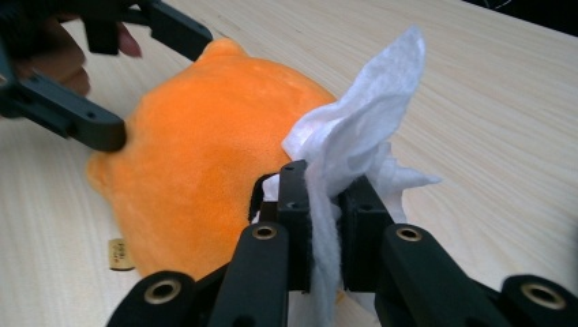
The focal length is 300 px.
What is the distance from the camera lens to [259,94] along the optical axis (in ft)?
0.417

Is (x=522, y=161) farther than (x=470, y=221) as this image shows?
Yes

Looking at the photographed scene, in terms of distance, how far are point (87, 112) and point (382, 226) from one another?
0.131 meters

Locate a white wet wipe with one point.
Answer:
(355,146)

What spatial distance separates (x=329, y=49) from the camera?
34.9 centimetres

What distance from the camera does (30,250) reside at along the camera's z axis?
187 mm

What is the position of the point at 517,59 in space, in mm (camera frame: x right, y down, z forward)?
(258, -118, 332)

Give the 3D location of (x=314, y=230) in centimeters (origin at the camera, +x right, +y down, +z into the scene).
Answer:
(0.7, 1.8, 7.9)

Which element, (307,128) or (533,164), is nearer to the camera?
(307,128)

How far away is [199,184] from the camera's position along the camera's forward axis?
0.352 feet

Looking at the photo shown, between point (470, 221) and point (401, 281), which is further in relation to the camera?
point (470, 221)

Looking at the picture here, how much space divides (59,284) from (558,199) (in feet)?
1.083

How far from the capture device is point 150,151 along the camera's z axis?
139mm

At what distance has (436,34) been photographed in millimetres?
373

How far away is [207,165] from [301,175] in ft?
0.128

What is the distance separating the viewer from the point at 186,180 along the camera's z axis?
0.111 m

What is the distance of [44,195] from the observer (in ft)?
0.705

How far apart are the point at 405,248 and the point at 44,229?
0.233 meters
